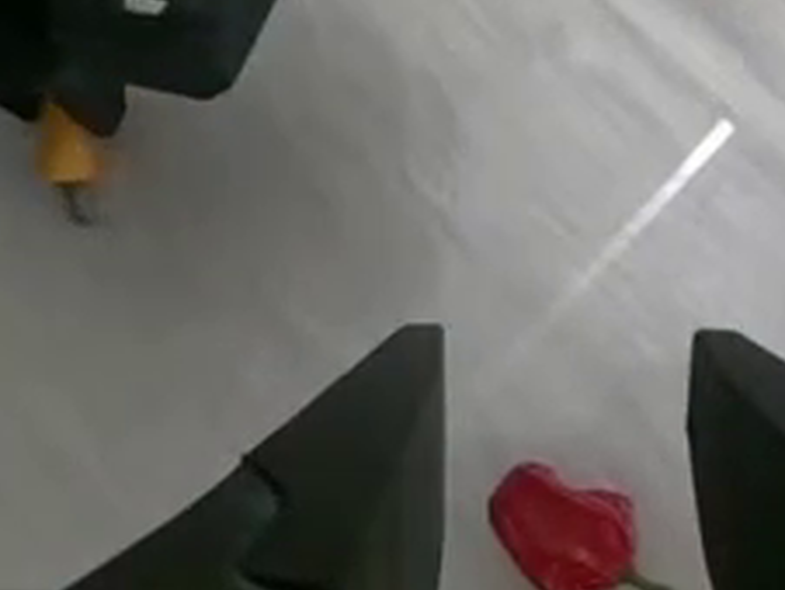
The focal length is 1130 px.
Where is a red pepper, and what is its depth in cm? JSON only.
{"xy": [560, 525], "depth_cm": 25.6}
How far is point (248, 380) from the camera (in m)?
0.30
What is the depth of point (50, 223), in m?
0.32
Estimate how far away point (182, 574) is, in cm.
6.0
